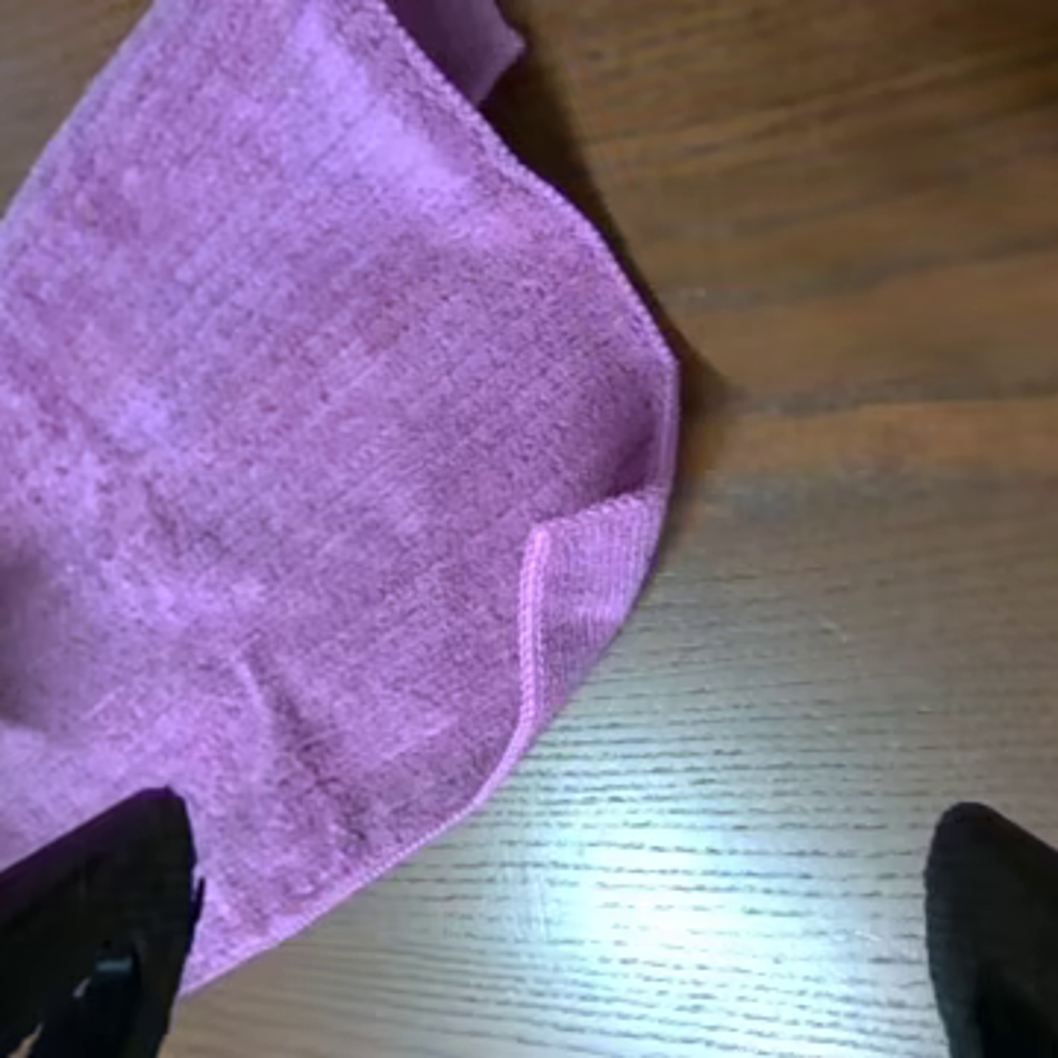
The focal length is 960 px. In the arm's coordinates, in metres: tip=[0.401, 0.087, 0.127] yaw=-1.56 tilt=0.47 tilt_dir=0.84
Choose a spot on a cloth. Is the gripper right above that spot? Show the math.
Cloth: pixel (227, 562)
Spot straight below the gripper: (765, 612)
Gap right in the image ≈ -0.150 m
Gap up in the image ≈ 0.003 m
Image right, in the arm's axes = (cos(yaw), sin(yaw)) = (cos(-1.56), sin(-1.56)) = (0.011, -1.000)
Image up, in the arm's axes = (-sin(yaw), cos(yaw)) = (1.000, 0.011)
Move = gap right * image right + gap up * image up = -0.150 * (0.011, -1.000) + 0.003 * (1.000, 0.011) = (0.001, 0.150) m
New position = tip + move = (0.401, 0.087) + (0.001, 0.150) = (0.402, 0.237) m
Distance to move = sqrt(0.001^2 + 0.150^2) = 0.150 m
Lined up (within 0.02 m)? 0.150 >= 0.02, so no
